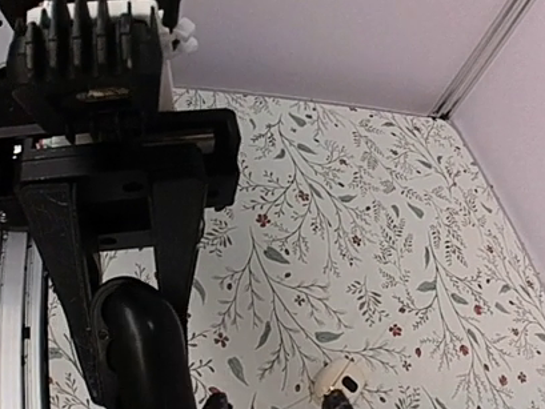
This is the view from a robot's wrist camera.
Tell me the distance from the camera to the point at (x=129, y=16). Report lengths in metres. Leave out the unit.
0.088
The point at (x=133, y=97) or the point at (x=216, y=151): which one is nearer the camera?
point at (x=133, y=97)
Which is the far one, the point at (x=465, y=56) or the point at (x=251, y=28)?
point at (x=465, y=56)
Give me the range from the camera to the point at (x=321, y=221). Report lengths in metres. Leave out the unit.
0.577
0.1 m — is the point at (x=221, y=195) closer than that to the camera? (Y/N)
N.
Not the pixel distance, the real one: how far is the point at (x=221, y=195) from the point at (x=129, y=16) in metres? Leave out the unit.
0.119
